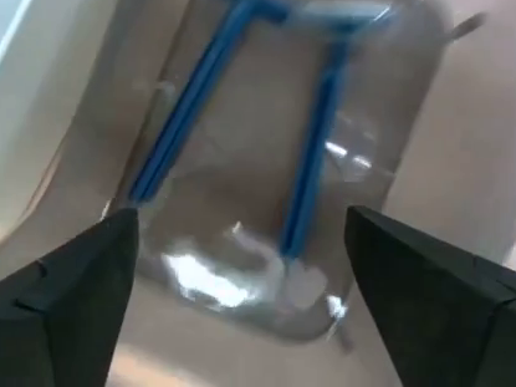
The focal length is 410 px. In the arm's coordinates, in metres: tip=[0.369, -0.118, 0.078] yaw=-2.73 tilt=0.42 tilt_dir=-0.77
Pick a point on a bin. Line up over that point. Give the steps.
Bin: pixel (464, 126)
Where the gripper would land: (266, 205)
Error right in the picture: about 0.090 m
Error up in the picture: about 0.036 m
Picture right, in the arm's axes = (cos(yaw), sin(yaw)) = (cos(-2.73), sin(-2.73)) = (-0.916, -0.400)
Picture up, in the arm's axes = (-sin(yaw), cos(yaw)) = (0.400, -0.916)
Move = error right * picture right + error up * picture up = 0.090 * (-0.916, -0.400) + 0.036 * (0.400, -0.916) = (-0.068, -0.069) m
New position = tip + move = (0.369, -0.118) + (-0.068, -0.069) = (0.301, -0.187) m
Distance to move = sqrt((-0.068)^2 + (-0.069)^2) = 0.097 m
Lined up before the move (within 0.02 m)? 0.097 >= 0.02, so no
